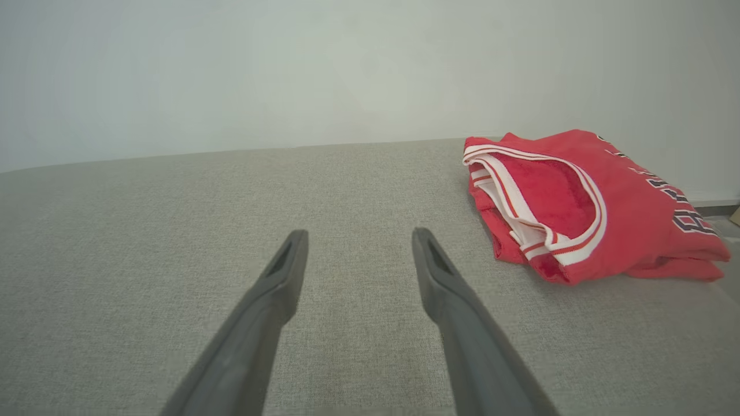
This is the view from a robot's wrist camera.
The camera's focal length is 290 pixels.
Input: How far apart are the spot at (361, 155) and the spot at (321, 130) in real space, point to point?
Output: Straight-line distance, the spot at (361, 155) to the spot at (321, 130): 9.2 inches.
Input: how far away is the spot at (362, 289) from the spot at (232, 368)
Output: The actual distance between the spot at (232, 368) and the spot at (362, 289) is close to 6.6 inches.
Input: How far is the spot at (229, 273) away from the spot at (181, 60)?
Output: The actual distance between the spot at (229, 273) and the spot at (181, 60) is close to 19.7 inches.
